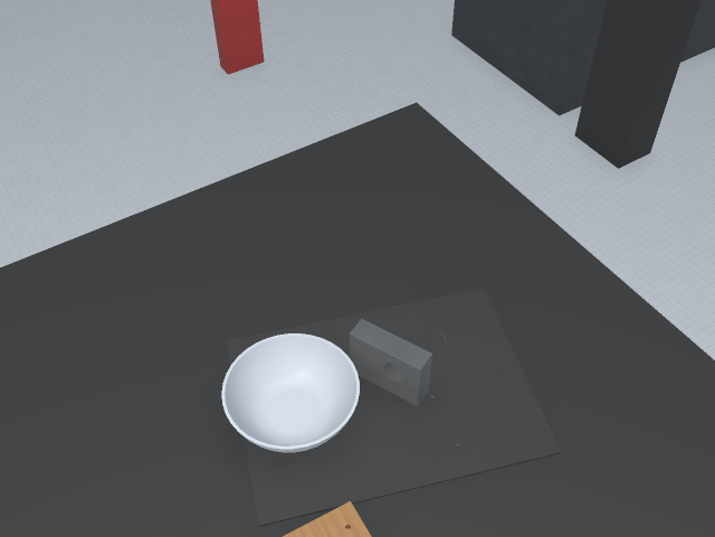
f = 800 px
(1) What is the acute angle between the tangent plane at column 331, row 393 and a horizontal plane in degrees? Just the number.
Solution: 40
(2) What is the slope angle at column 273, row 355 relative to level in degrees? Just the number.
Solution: 61
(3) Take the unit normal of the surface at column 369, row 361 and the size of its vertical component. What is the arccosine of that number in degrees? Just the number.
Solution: 90
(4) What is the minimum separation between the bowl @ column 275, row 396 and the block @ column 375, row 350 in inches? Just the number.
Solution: 0.4
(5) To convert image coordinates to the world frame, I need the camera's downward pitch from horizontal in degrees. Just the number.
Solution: 47
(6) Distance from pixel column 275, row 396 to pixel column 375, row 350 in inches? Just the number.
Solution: 4.7
